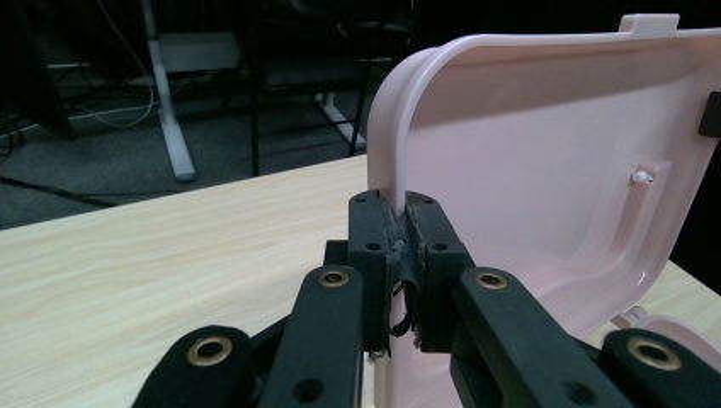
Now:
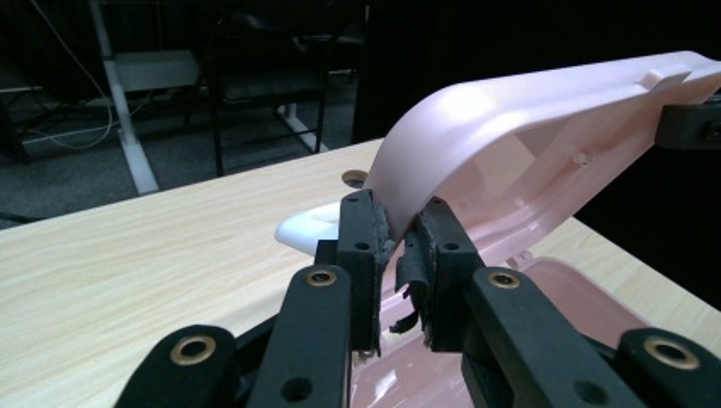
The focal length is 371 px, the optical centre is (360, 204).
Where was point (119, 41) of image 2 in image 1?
[164, 22]
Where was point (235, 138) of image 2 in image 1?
[271, 124]
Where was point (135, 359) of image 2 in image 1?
hidden
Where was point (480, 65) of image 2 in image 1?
hidden
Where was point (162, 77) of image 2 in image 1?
[203, 59]
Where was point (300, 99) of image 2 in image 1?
[339, 88]
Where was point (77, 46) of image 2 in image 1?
[124, 25]
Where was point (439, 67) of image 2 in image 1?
hidden
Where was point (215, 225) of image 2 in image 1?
[255, 229]
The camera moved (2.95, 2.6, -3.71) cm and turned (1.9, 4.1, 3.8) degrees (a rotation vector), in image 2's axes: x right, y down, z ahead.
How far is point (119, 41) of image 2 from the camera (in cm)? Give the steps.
Same point in image 1: (164, 22)
Lens distortion: small
With the camera's turn undone = (164, 22) rotated by (-1.9, -4.1, -3.8) degrees = (120, 44)
Parallax in y = 44 - 41 = 3 px, too small to triangulate
Depth ~ 167.6 cm
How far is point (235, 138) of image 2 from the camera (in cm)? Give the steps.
Same point in image 1: (271, 124)
Lens distortion: small
With the camera's turn undone = (271, 124) rotated by (-1.9, -4.1, -3.8) degrees = (238, 142)
Parallax in y = 142 - 138 = 4 px, too small to triangulate
Depth ~ 177.1 cm
